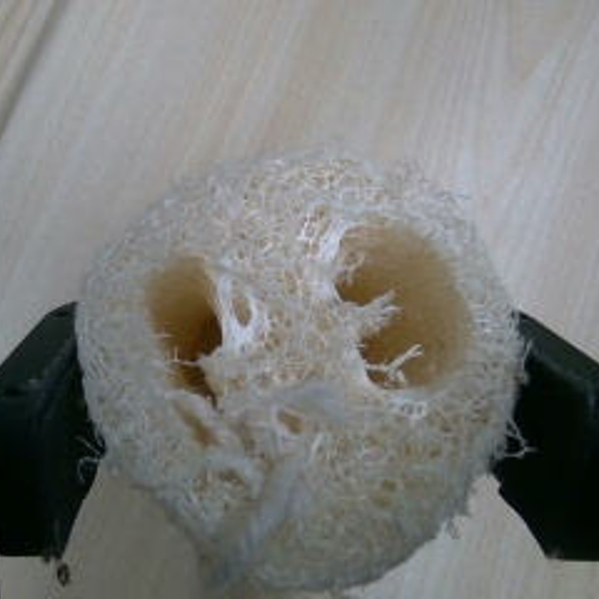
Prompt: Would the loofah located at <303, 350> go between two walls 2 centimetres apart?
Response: No

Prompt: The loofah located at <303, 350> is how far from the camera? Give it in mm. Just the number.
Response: 62

